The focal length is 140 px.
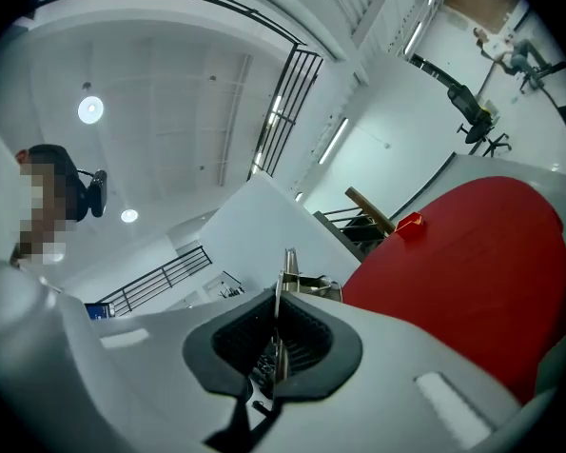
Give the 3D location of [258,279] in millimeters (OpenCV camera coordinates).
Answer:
(-445, 963, 2523)

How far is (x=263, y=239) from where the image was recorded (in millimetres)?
1938

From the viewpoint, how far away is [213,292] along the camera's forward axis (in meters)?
4.251

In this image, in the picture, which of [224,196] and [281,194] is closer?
[281,194]

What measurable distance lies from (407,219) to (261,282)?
2.353 m

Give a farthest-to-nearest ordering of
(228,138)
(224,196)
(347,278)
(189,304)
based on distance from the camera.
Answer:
(224,196)
(228,138)
(189,304)
(347,278)

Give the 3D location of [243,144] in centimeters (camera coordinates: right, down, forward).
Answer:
(-171.8, -355.4, 557.0)

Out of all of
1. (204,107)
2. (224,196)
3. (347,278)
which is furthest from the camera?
(224,196)

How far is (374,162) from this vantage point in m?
2.940

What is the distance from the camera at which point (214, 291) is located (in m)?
4.293

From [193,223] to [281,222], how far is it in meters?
5.379

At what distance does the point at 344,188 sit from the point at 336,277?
299.7 cm

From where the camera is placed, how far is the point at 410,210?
2804 mm

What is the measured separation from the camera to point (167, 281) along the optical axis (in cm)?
378.3

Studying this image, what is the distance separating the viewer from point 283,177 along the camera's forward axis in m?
3.397

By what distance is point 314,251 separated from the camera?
4.725ft

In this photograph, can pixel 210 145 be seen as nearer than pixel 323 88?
No

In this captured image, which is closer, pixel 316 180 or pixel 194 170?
pixel 316 180

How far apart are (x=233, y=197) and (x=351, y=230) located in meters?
2.280

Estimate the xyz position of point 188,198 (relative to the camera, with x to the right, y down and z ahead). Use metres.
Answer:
(-4.047, -1.186, 5.460)

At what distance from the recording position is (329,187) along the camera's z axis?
3929 mm

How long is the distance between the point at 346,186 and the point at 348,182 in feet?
0.379

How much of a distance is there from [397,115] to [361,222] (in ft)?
8.306
